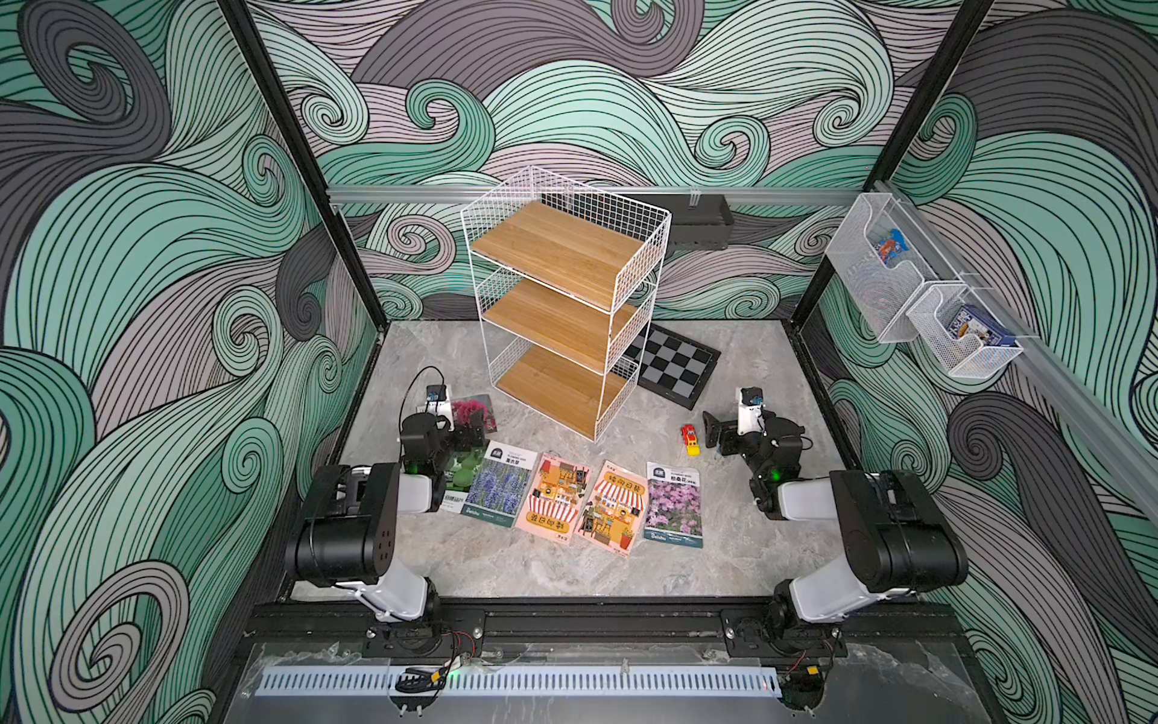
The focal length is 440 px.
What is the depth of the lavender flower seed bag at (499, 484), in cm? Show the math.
Opposite edges: (472, 476), (526, 491)
Physical size ~ 12.2 cm
Apparent size = sqrt((526 - 472)**2 + (491 - 476)**2) = 56 px
Depth = focal length * physical size / apparent size = 440 * 12.2 / 56 = 95.9 cm
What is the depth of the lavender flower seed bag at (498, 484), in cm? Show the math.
Opposite edges: (487, 523), (508, 444)
Physical size ~ 17.2 cm
Apparent size = sqrt((508 - 487)**2 + (523 - 444)**2) = 82 px
Depth = focal length * physical size / apparent size = 440 * 17.2 / 82 = 92.3 cm
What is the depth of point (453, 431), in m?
0.861
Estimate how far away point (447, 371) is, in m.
1.125
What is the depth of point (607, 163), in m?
0.936
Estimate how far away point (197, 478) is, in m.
0.660
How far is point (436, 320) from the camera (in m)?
1.265
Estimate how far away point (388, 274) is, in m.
1.165
